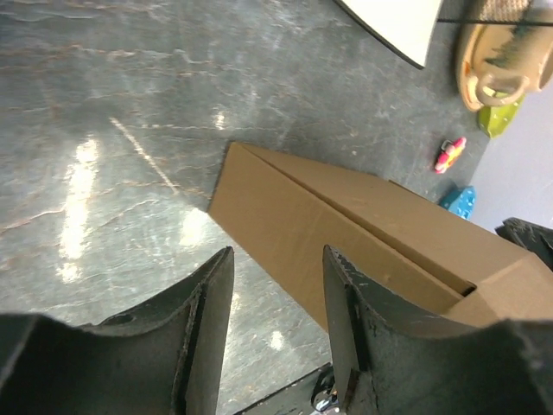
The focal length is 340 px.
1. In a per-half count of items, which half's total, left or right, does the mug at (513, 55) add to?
right
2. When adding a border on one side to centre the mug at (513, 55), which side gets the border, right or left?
right
